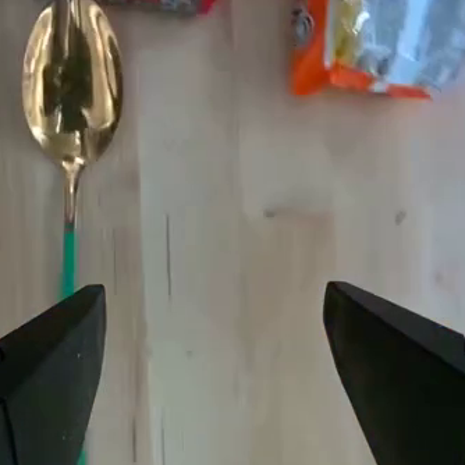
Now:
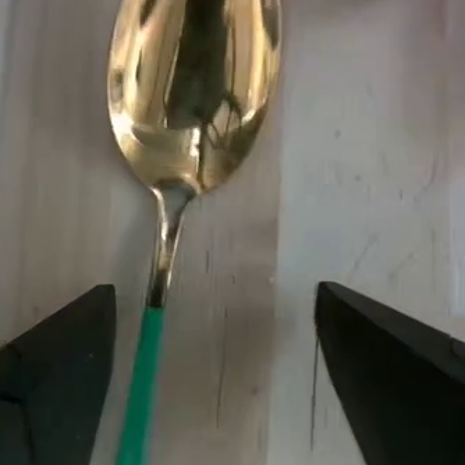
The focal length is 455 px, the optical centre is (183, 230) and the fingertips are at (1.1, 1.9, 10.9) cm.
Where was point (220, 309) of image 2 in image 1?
[109, 229]
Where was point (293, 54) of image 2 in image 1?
[137, 72]
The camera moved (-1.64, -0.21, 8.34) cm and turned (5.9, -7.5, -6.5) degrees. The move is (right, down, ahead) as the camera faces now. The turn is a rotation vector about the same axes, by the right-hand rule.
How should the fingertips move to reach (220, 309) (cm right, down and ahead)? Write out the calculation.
Same point in image 1: (109, 229)
Lens distortion: small
Without the rotation = (109, 229) rotated by (-5.9, 7.5, 6.5) degrees = (167, 271)
Disparity in x = 167 − 220 = -53 px
Pixels from centre = 167 − 183 = -16 px
Depth = (focal length × move right − pixels from centre × move ahead) / disparity = (455 × (-1.64) − (-16) × 8.34) / (-53) = (-746.2 − (-133.44)) / (-53) = -612.76 / (-53) = 11.6 cm
Right of the camera = (x − centre x) × depth / focal length = (220 − 183) × 11.6 / 455 = 0.9 cm
Down from the camera = (y − centre y) × depth / focal length = (309 − 230) × 11.6 / 455 = 2.0 cm
Offset = (right, down, depth) − fingertips = (0.9, 2.0, 11.6) − (1.1, 1.9, 10.9) = (-0.2, 0.1, 0.7) cm
Would closing now pinch that exact spot? maybe
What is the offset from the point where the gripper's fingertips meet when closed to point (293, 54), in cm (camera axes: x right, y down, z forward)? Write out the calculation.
Same point in image 1: (137, 72)
Lens distortion: small
Without the rotation = (137, 72) rotated by (-5.9, 7.5, 6.5) degrees = (212, 122)
Disparity in x = 212 − 293 = -81 px
Pixels from centre = 212 − 183 = 29 px
Depth = (focal length × move right − pixels from centre × move ahead) / disparity = (455 × (-1.64) − 29 × 8.34) / (-81) = (-746.2 − 241.86) / (-81) = -988.06 / (-81) = 12.2 cm
Right of the camera = (x − centre x) × depth / focal length = (293 − 183) × 12.2 / 455 = 2.9 cm
Down from the camera = (y − centre y) × depth / focal length = (54 − 230) × 12.2 / 455 = -4.7 cm
Offset = (right, down, depth) − fingertips = (2.9, -4.7, 12.2) − (1.1, 1.9, 10.9) = (1.8, -6.6, 1.3) cm
Would closing now pinch that exact spot? no
